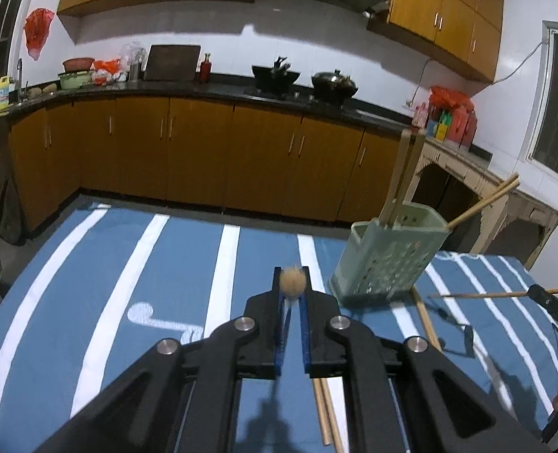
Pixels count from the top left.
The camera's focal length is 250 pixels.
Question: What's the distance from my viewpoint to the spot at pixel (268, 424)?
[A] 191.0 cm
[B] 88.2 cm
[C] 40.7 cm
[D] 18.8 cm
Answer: D

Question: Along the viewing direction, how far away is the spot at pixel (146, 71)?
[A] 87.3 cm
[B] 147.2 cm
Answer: B

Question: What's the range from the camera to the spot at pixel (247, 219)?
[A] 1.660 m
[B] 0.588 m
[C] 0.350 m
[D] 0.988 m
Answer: A

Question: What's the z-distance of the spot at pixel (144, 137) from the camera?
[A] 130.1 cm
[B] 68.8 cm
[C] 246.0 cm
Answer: A

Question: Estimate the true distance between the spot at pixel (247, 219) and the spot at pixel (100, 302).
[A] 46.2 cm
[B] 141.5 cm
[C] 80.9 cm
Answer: B

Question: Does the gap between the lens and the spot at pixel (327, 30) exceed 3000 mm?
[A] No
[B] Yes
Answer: A

